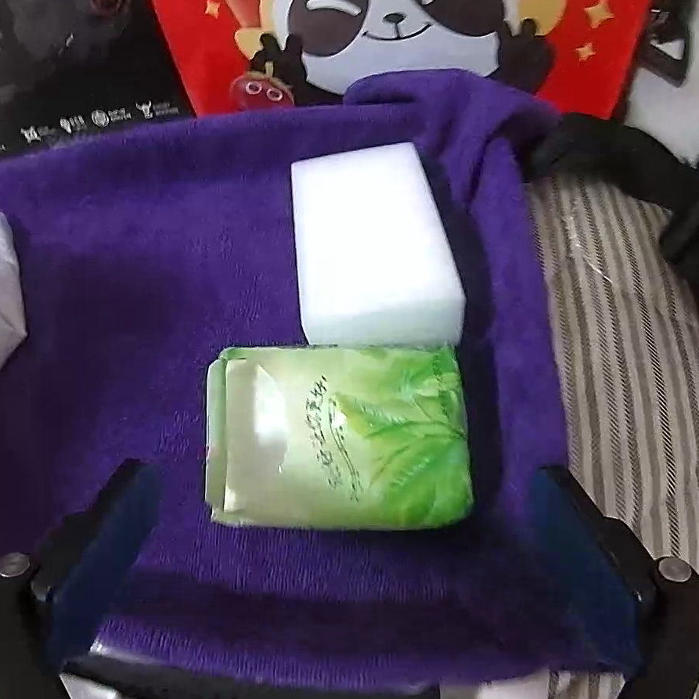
Query: Teleop here, how wide is the green sachet @ (318, 437) so I can set the jaws? A rough figure will do. Tell me briefly.
Result: The breadth of the green sachet @ (318, 437) is about 0.05 m.
Query: how long is the green sachet @ (318, 437) actually, not in the image
A rough figure will do. Tell me briefly.
Result: Along its longest axis, the green sachet @ (318, 437) measures 0.07 m.
Query: Am I right that the white sponge block is wider than 0.1 m?
Result: No.
Query: Need depth of the white sponge block from the camera. A rough figure will do. Tell me briefly.
Result: The depth of the white sponge block is 0.15 m.
Query: What distance separates the purple towel @ (153, 239) from the camera? A rough figure will do. Tell me briefly.
Result: The camera sees the purple towel @ (153, 239) at a depth of 0.21 m.
